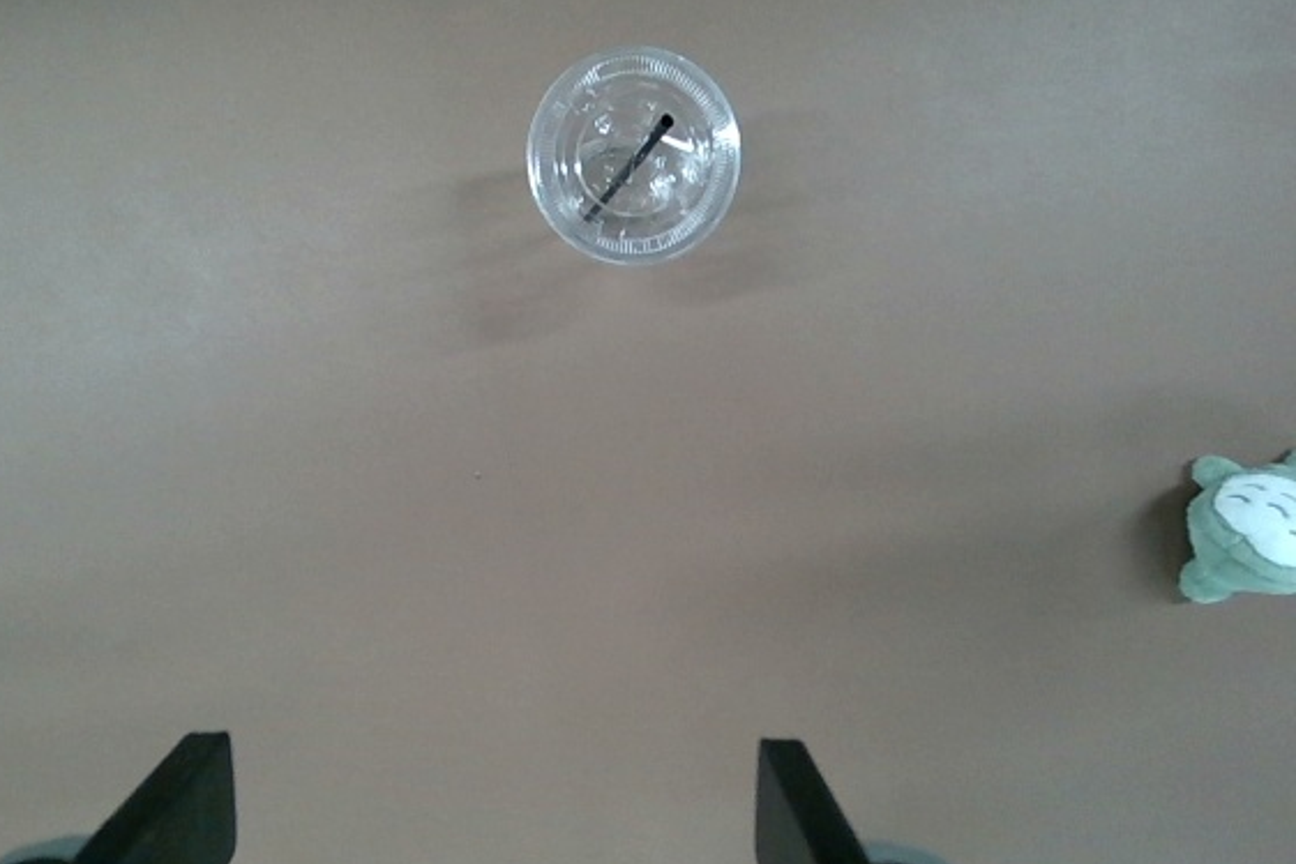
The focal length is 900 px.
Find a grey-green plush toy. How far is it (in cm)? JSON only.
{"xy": [1241, 514], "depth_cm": 52.1}
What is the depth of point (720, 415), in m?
0.565
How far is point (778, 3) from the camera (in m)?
0.529
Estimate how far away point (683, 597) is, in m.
0.583
